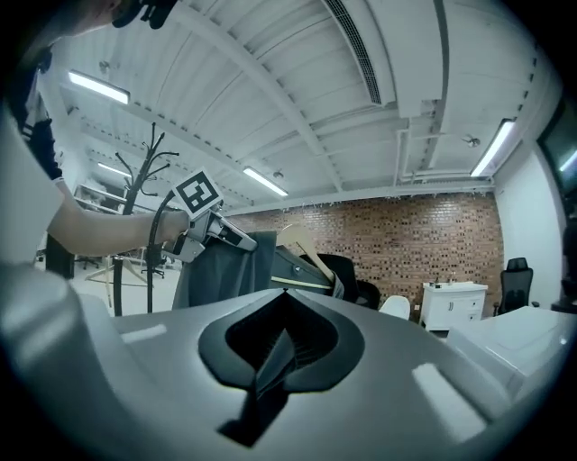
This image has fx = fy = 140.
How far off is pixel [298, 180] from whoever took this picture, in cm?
314.4 cm

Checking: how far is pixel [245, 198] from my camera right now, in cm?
463.9 cm

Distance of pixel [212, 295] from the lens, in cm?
22.6 cm

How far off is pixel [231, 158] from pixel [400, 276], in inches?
156.3 in

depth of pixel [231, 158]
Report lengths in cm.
254.9 cm

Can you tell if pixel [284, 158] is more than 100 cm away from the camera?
yes

